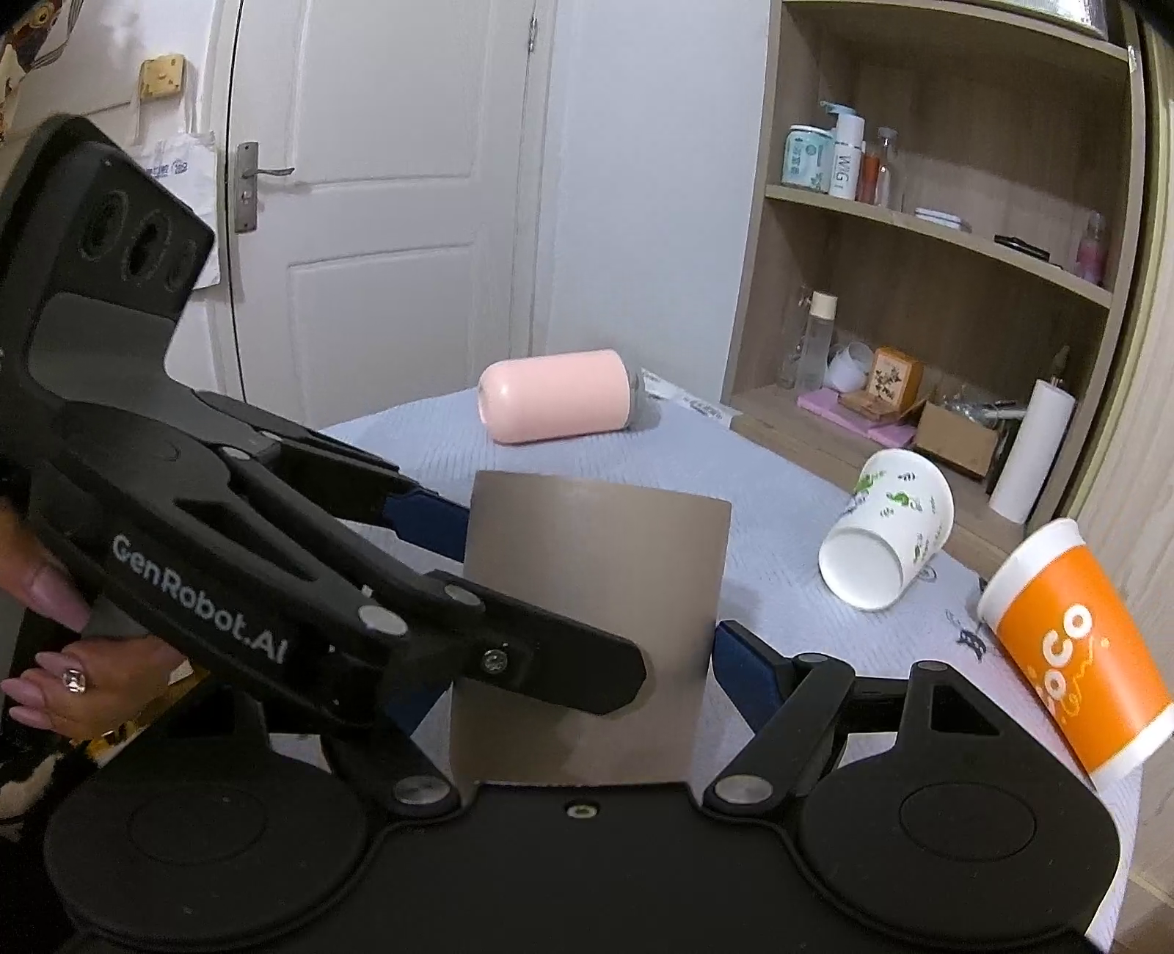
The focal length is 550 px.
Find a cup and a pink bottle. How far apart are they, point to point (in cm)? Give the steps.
Cup: at (894, 521), depth ≈ 25.3 cm
Pink bottle: at (552, 395), depth ≈ 37.8 cm
Offset across the image ≈ 20.4 cm
Depth offset = 37.8 − 25.3 = 12.5 cm
Total distance = √(offset across the image² + depth offset²) = √(20.4² + 12.5²) = 23.9 cm
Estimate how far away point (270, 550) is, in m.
0.07
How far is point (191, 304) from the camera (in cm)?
87.9
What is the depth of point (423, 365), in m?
1.37
